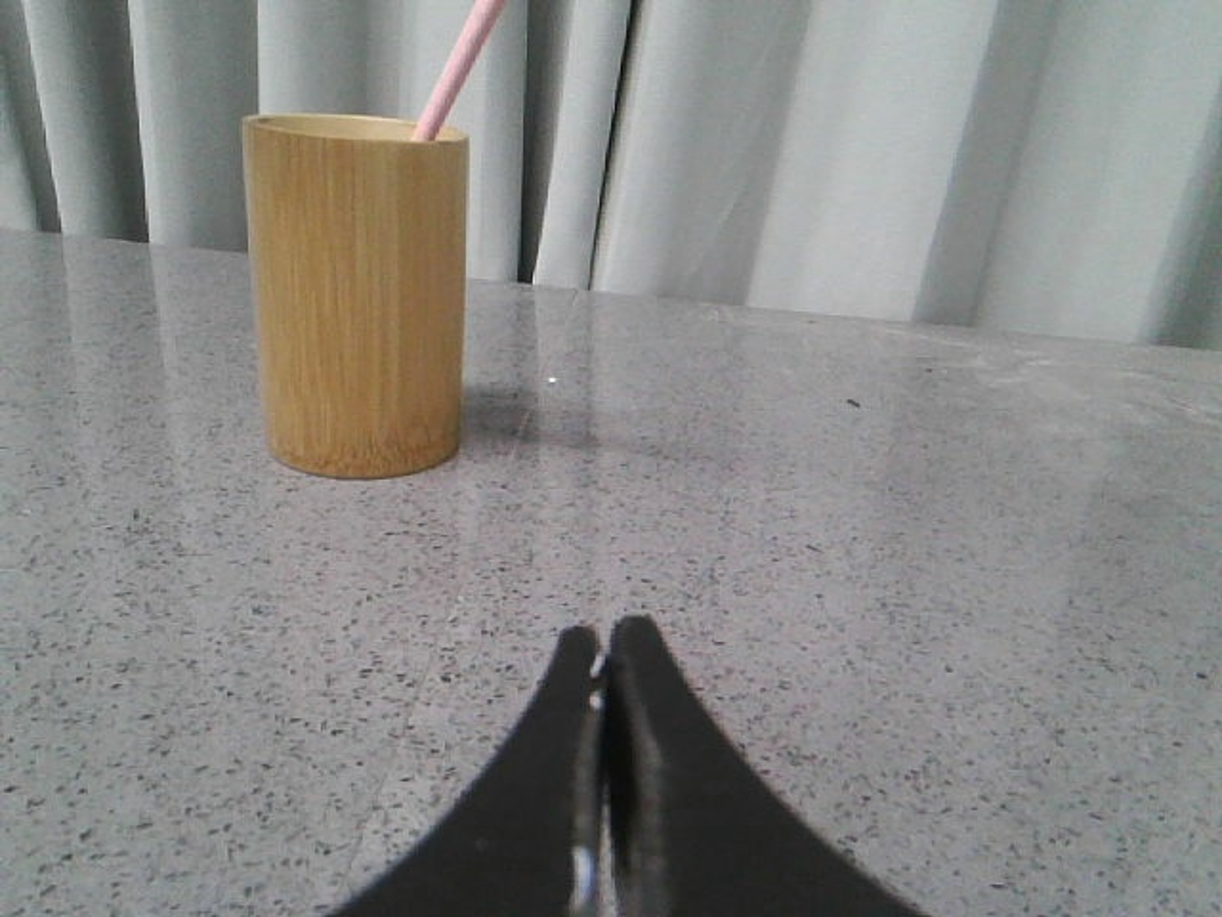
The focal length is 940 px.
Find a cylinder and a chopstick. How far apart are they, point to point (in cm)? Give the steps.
Cylinder: at (358, 297), depth ≈ 33.4 cm
Chopstick: at (461, 69), depth ≈ 31.6 cm
Offset in the image plane ≈ 8.3 cm
Depth offset = 33.4 - 31.6 = 1.8 cm
Total distance = sqrt(offset in the image plane^2 + depth offset^2) = sqrt(8.3^2 + 1.8^2) = 8.5 cm
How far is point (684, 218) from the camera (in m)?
0.677
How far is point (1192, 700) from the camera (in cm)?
28.1
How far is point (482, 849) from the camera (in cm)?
7.0
